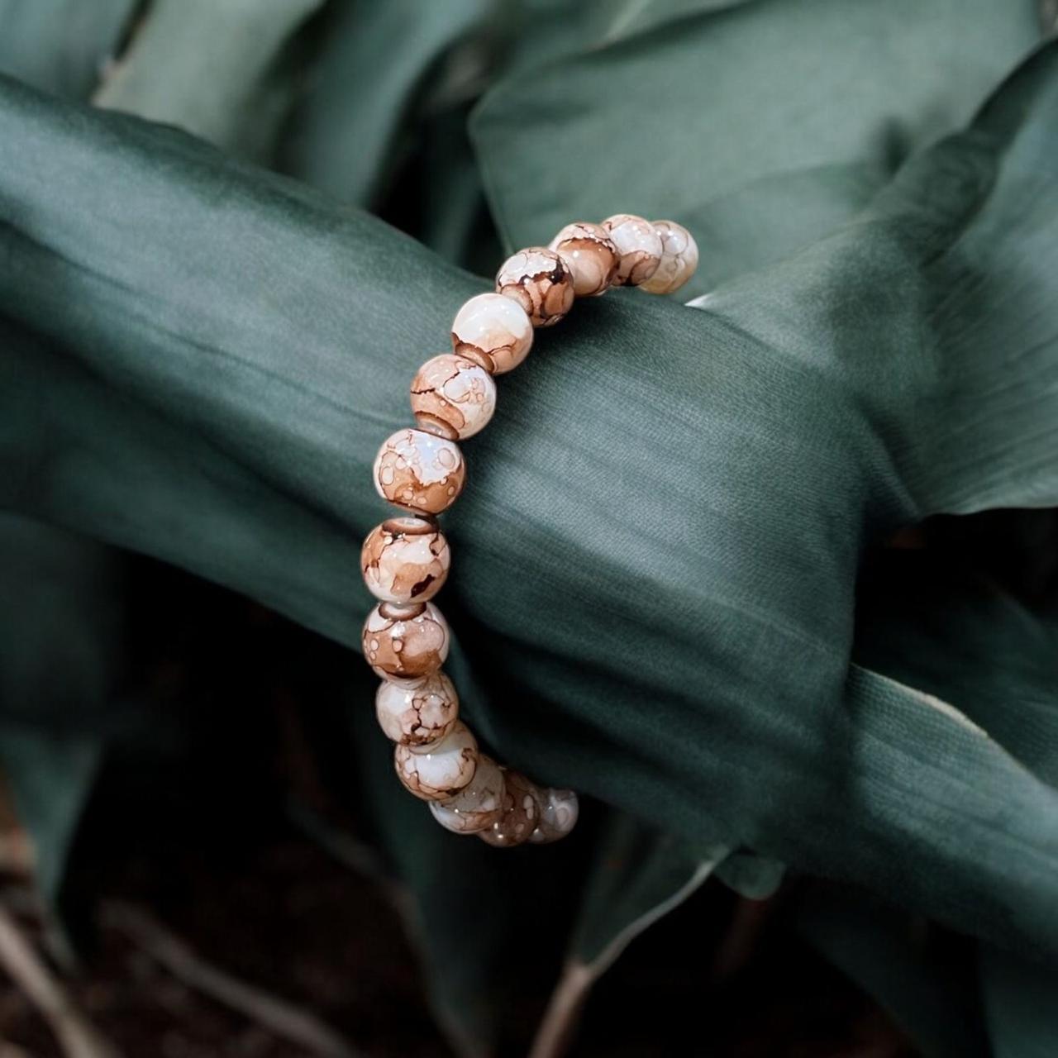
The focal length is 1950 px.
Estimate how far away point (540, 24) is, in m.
0.26
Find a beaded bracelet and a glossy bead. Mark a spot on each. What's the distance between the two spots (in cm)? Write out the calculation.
Beaded bracelet: pixel (441, 480), depth ≈ 18.9 cm
Glossy bead: pixel (419, 471), depth ≈ 18.8 cm
Difference in the image plane ≈ 0.2 cm
Depth difference = 18.9 − 18.8 = 0.1 cm
Total distance = √(difference in the image plane² + depth difference²) = √(0.2² + 0.1²) = 0.2 cm
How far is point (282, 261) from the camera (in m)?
0.20
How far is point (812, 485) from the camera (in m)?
0.19
